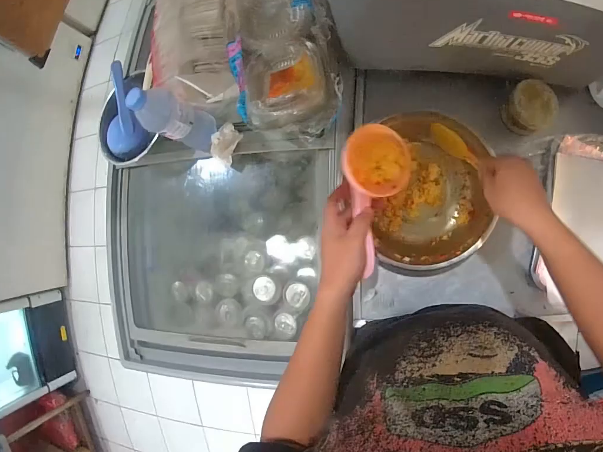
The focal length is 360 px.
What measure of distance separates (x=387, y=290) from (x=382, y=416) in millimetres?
380

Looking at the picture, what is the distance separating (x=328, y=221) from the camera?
48.9 cm

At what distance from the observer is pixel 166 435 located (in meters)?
1.765

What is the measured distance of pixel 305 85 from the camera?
0.557 m

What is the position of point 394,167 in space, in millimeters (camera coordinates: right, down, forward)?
(124, -81, 482)

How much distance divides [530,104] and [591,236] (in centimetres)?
27.2

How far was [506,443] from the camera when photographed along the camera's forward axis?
18.4cm

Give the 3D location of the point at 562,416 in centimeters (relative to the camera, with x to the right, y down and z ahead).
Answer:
(17.7, 13.9, 18.2)

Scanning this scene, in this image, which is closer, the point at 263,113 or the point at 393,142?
the point at 393,142

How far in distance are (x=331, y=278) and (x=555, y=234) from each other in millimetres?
273

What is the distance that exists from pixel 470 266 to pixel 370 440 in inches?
17.94

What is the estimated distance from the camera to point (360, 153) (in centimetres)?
47.5

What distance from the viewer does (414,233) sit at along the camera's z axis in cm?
60.4

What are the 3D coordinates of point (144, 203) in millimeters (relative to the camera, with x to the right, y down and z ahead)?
(-390, -57, 830)

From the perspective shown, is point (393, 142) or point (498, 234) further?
point (498, 234)

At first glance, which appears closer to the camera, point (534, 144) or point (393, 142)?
point (393, 142)

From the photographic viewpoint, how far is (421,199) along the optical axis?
0.598 meters

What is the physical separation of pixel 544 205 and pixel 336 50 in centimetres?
40.7

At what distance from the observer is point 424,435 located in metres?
0.215

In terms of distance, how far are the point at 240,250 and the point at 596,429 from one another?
827 millimetres

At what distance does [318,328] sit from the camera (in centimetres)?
43.7
